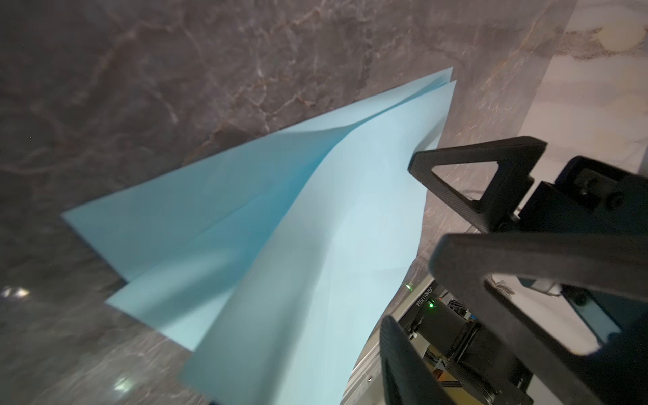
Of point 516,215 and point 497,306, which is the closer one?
point 497,306

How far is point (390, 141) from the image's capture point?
130 mm

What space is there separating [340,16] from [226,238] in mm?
85

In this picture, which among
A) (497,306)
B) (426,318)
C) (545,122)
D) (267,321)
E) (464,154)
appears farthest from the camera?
(545,122)

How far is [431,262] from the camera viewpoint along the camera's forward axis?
0.074 m

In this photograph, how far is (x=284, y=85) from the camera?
0.253ft

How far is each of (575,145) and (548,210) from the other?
1.349ft

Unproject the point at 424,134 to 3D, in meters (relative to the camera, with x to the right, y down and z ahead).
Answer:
(0.066, -0.043, 0.157)

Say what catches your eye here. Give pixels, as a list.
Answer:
- raised top blue sheet (316, 280)

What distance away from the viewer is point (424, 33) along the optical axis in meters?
0.114

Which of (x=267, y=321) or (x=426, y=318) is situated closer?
(x=267, y=321)

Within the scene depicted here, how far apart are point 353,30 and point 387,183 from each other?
0.084 metres

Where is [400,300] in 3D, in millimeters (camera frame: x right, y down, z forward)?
(96, 127, 308)

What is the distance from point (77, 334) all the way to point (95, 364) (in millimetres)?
15

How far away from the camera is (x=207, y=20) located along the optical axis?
5.7 centimetres

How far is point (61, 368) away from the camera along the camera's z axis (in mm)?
67

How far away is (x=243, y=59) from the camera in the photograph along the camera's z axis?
66mm

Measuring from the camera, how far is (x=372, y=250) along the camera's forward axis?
17.4cm
